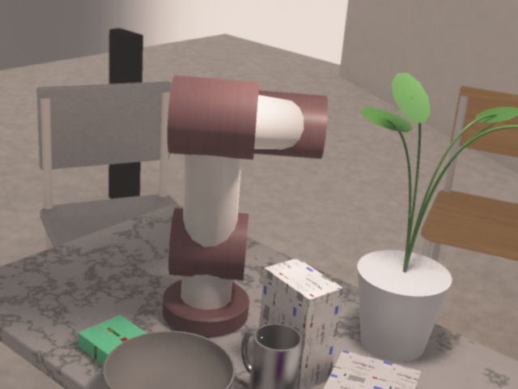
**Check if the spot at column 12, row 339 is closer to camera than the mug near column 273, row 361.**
no

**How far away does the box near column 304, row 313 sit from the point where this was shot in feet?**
3.7

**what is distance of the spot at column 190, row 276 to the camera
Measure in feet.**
4.2

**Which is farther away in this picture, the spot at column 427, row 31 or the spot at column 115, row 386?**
spot at column 427, row 31

